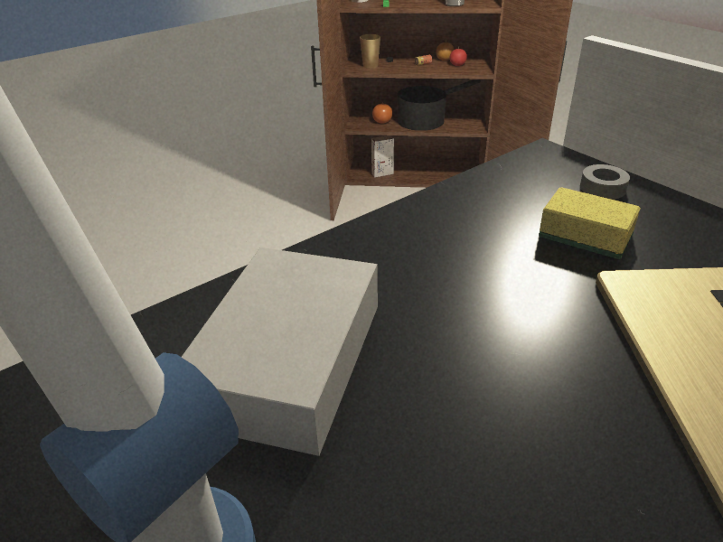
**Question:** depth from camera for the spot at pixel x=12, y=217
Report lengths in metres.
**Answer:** about 0.23 m

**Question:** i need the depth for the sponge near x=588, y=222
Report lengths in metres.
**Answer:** about 0.62 m

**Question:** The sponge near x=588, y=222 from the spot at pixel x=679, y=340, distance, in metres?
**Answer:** about 0.16 m

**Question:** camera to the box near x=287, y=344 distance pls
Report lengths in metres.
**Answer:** about 0.46 m

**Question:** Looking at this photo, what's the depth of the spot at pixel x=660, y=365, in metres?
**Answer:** about 0.49 m

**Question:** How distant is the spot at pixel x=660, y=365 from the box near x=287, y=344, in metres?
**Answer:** about 0.30 m

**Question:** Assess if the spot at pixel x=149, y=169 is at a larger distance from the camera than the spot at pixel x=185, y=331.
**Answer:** yes

